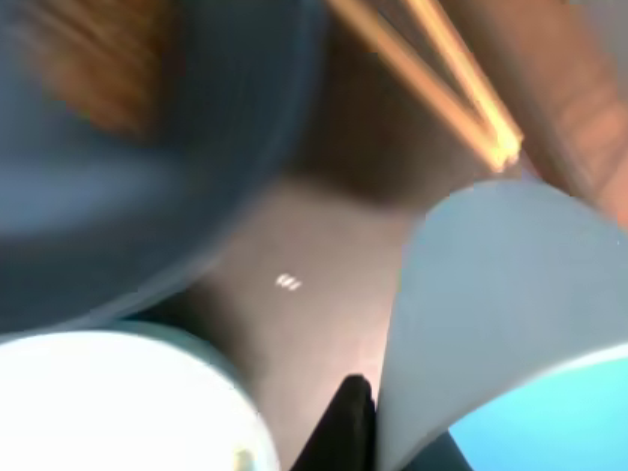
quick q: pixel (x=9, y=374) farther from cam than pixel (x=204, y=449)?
no
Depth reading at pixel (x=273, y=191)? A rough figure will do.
Looks like 0.20 m.
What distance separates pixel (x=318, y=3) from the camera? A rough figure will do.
0.19 m.
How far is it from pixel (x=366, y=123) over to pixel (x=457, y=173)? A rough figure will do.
My estimate is 0.04 m.
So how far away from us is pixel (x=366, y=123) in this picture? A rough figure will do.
I'd say 0.20 m.
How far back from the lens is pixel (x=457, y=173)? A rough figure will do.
0.20 m from the camera.
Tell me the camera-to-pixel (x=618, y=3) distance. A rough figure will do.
It's 0.17 m away.
